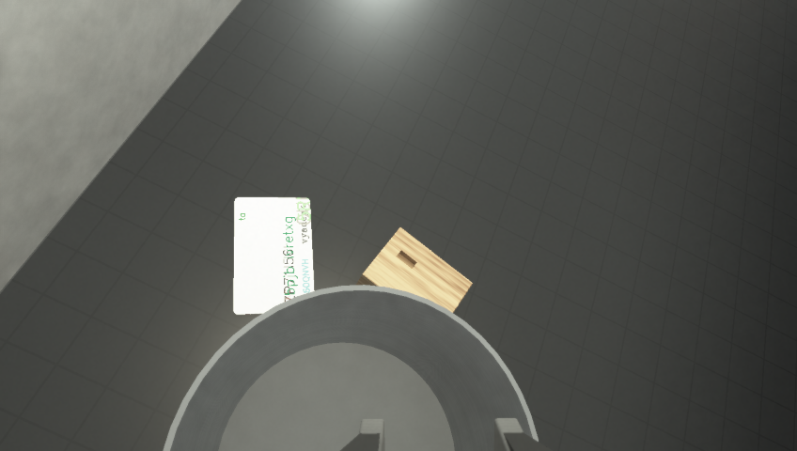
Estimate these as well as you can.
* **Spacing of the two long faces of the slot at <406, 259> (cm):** 0.6 cm
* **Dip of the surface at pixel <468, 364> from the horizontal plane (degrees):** 83°
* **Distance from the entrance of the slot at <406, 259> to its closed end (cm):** 0.7 cm
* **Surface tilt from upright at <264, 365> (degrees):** 20°
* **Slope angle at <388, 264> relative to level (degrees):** 0°
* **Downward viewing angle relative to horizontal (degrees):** 64°
